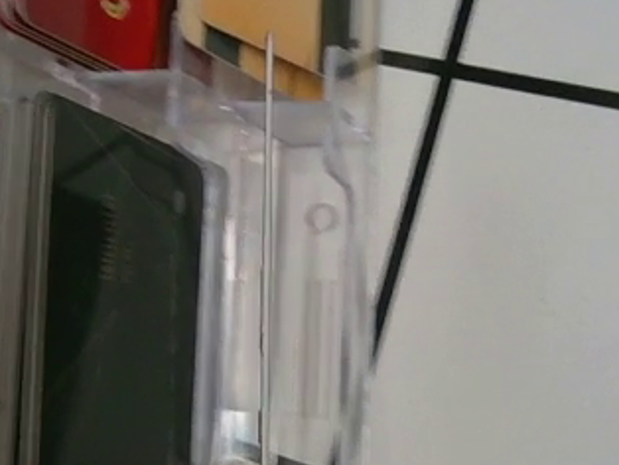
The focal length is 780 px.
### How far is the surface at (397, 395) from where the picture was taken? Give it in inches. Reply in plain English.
In camera coordinates, the surface at (397, 395) has a depth of 7.0 inches.

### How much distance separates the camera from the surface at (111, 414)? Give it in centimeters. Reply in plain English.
From the viewpoint of this photo, the surface at (111, 414) is 12.5 centimeters away.

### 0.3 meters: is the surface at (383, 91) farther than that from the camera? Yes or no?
No.

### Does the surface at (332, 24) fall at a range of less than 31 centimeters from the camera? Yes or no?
Yes.

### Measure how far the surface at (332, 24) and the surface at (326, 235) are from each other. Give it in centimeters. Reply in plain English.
The distance from the surface at (332, 24) to the surface at (326, 235) is 4.8 centimeters.

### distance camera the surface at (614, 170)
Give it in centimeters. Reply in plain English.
The z-distance from the camera to the surface at (614, 170) is 17.7 centimeters.

